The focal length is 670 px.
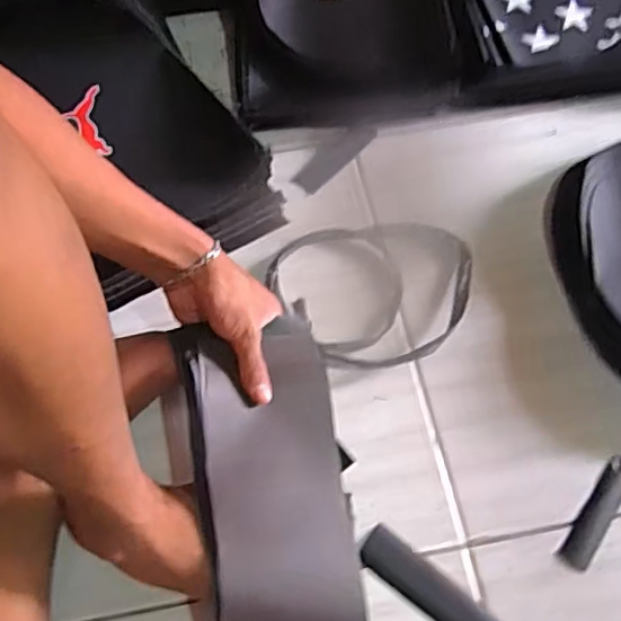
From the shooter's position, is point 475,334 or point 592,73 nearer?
point 475,334

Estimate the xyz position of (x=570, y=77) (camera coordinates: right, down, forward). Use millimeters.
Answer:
(258, -233, 698)

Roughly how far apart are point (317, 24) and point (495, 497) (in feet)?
1.587

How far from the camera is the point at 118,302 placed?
594 millimetres

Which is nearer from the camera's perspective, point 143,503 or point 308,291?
point 143,503

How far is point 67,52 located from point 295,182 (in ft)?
0.824

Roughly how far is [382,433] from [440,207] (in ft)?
0.747

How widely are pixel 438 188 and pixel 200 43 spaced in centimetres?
30.5

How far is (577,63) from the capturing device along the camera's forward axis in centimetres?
69.1

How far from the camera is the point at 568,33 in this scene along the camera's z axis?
2.277 ft

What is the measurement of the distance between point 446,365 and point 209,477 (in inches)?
9.39

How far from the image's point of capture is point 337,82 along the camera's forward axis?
0.681 metres

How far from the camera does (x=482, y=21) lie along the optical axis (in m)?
0.685

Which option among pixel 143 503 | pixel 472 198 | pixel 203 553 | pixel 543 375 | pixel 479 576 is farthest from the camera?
pixel 472 198

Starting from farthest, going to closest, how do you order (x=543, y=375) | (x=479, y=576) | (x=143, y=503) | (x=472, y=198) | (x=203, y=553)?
(x=472, y=198) > (x=543, y=375) > (x=479, y=576) > (x=203, y=553) > (x=143, y=503)

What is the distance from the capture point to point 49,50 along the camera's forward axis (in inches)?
24.52

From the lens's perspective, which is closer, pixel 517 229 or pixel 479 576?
pixel 479 576

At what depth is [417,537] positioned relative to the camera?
22.04 inches

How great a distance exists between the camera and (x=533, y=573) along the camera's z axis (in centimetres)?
55.5

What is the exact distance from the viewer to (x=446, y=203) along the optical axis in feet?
2.191

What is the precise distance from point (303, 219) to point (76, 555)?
0.360 meters

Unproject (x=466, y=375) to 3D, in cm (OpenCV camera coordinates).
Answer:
(13.6, 5.8, 60.9)

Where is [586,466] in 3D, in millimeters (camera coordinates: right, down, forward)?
(229, 130, 585)
